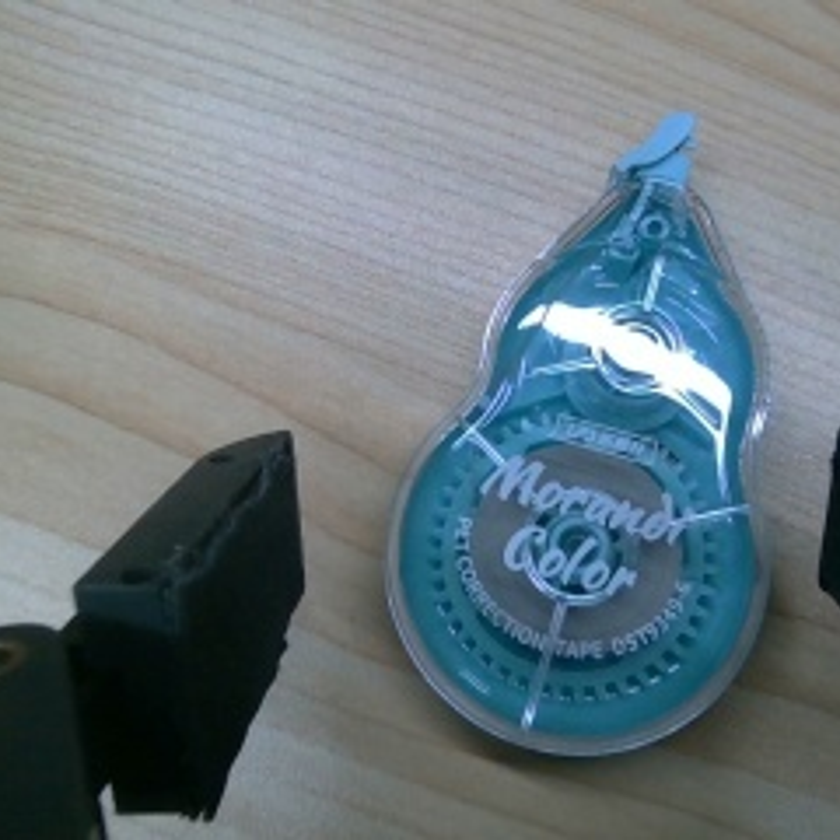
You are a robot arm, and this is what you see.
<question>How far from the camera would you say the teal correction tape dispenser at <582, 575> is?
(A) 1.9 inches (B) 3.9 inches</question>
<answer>B</answer>
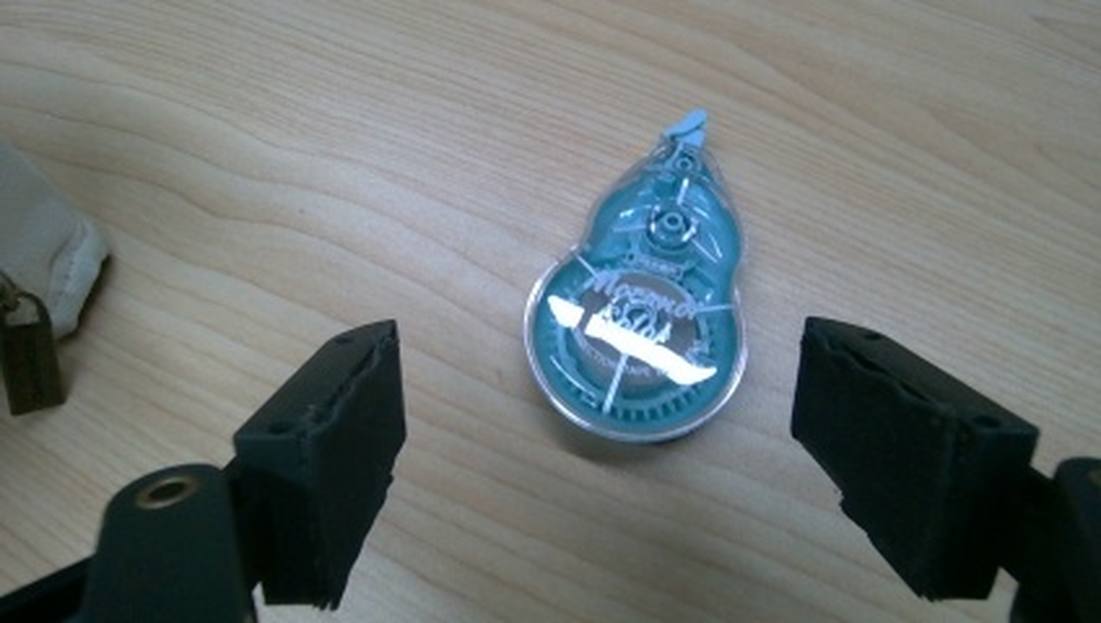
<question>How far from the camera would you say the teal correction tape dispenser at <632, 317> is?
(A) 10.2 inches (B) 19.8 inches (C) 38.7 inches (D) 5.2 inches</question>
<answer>D</answer>
